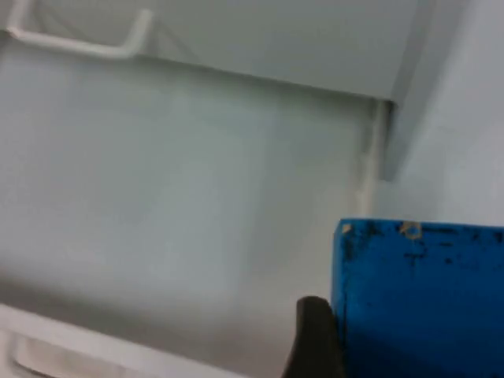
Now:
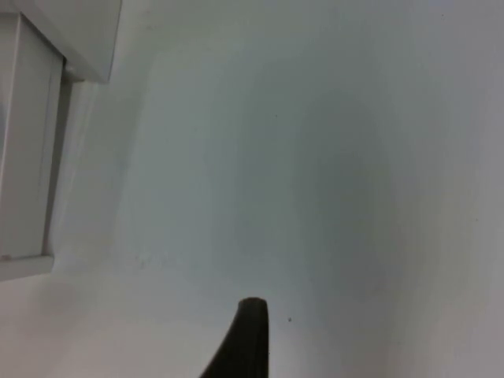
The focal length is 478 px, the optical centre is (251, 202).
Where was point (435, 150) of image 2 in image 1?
out of view
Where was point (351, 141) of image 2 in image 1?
out of view
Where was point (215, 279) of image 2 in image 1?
out of view
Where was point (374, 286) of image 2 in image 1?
out of view
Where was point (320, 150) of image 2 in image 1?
out of view
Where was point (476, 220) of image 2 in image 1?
out of view
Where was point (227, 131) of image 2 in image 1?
out of view
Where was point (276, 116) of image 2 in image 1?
out of view
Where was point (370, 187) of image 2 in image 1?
out of view
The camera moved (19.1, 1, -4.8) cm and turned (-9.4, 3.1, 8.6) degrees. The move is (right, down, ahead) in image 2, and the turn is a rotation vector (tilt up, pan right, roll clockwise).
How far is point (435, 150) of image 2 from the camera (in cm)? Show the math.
Same point in image 1: out of view, so can't triangulate
Depth ≈ 35.1 cm
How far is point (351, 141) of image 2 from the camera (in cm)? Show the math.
Same point in image 1: out of view, so can't triangulate
Depth ≈ 35.7 cm
